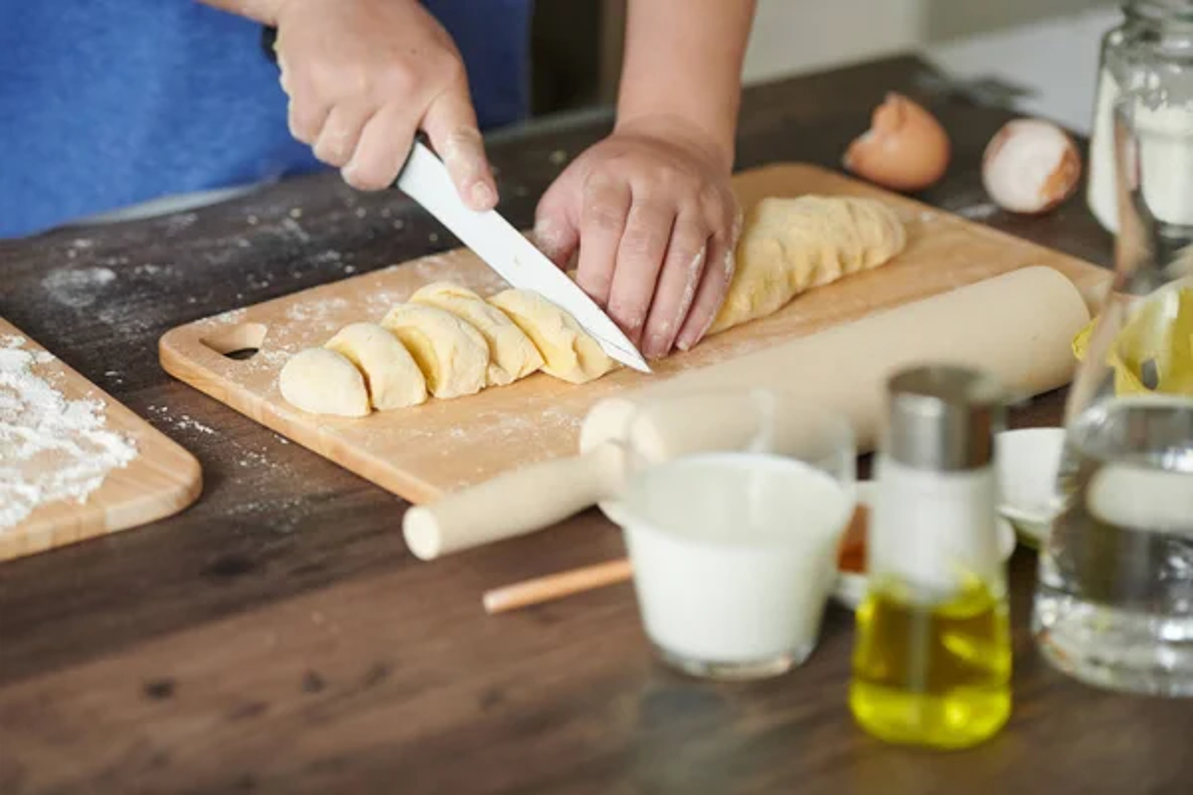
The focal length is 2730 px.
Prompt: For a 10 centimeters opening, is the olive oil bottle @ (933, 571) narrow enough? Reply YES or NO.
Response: YES

